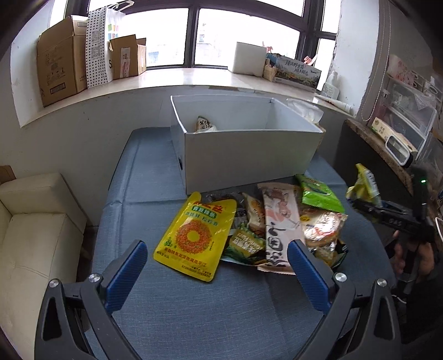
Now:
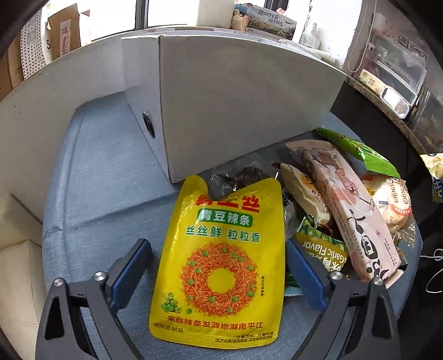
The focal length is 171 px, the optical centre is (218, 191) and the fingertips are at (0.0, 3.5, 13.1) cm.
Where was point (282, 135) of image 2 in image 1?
[262, 178]
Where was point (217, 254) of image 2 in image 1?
[194, 224]
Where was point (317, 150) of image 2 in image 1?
[274, 189]
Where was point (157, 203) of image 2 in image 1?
[176, 201]
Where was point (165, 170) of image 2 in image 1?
[185, 187]
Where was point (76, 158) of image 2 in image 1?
[135, 168]
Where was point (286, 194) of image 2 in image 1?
[245, 211]
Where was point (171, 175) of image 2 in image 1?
[187, 190]
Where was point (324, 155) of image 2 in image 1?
[276, 192]
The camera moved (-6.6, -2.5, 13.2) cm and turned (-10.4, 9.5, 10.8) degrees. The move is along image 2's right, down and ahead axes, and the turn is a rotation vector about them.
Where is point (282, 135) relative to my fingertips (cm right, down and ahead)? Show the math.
Same point in image 1: (262, 178)
Lens distortion: too large to triangulate
Depth ≈ 19.9 cm
Right of the camera ≈ 8.2 cm
Down from the camera ≈ -7.2 cm
From the fingertips = (right, down, depth) − fingertips = (8.2, -7.2, 19.9) − (0.0, 3.5, 13.1) = (8.2, -10.7, 6.8) cm
Would closing now pinch that exact spot? no
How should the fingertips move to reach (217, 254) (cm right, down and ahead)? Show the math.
Same point in image 1: (194, 224)
Lens distortion: small
Corrected for the turn = (194, 224) rotated by (10.4, -9.5, -10.8) degrees = (169, 200)
Parallax in y = 200 − 254 = -54 px
Pixels from centre = 200 − 191 = 9 px
Depth = (focal length × move down − pixels from centre × move ahead) ÷ parallax = (171 × (-2.5) − 9 × 13.2) ÷ (-54) = (-427.5 − 118.8) ÷ (-54) = -546.3 ÷ (-54) = 10.1 cm
Right of the camera ≈ -0.1 cm
Down from the camera ≈ 3.9 cm
From the fingertips = (right, down, depth) − fingertips = (-0.1, 3.9, 10.1) − (0.0, 3.5, 13.1) = (-0.1, 0.4, -3.0) cm
Would closing now pinch that exact spot? maybe
